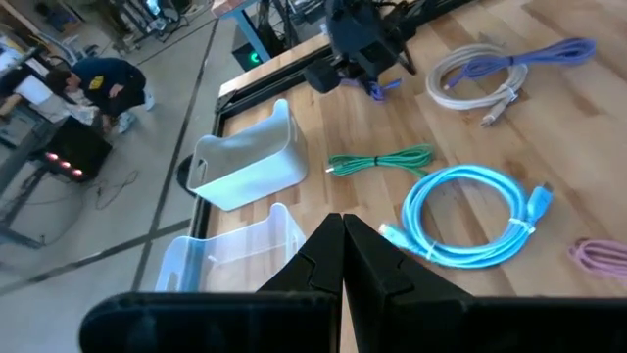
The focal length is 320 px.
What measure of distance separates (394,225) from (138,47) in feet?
20.165

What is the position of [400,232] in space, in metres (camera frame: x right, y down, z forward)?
(0.100, 0.063, 0.376)

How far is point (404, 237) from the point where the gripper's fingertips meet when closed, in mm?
283

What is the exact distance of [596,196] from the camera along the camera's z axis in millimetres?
322

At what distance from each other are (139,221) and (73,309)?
2.212ft

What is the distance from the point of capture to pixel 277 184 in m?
0.524

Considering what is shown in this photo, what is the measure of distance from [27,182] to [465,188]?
13.680ft

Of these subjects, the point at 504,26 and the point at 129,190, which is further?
the point at 129,190

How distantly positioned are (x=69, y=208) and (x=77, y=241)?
0.679 m

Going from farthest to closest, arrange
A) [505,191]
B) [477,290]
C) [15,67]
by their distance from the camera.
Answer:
[15,67]
[505,191]
[477,290]

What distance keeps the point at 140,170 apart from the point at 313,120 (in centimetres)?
276.1

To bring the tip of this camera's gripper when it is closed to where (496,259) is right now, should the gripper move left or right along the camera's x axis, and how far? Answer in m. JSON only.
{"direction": "right", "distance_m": 0.173}

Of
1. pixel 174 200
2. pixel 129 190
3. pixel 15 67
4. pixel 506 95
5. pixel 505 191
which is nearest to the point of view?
pixel 505 191

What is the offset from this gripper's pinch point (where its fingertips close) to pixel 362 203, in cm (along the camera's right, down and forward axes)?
(5.6, 1.5, 33.8)

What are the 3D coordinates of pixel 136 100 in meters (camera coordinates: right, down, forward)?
(-2.040, -0.898, 3.587)

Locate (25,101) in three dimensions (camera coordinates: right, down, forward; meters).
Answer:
(-3.142, -0.843, 3.403)

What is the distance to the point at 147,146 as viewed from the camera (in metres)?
3.106

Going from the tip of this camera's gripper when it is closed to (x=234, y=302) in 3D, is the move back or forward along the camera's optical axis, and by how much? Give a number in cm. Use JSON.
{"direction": "back", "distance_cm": 7.4}

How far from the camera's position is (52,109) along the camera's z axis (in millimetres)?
3479

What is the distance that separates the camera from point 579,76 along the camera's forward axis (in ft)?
1.353

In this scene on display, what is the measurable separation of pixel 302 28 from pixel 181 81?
1753mm

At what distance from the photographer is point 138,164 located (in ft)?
9.727

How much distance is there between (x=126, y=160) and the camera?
3.135 metres

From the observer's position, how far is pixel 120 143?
3.487 meters

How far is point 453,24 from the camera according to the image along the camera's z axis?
0.605 metres

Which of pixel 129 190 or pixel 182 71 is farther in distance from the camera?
pixel 182 71

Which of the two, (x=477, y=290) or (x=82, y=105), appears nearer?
(x=477, y=290)
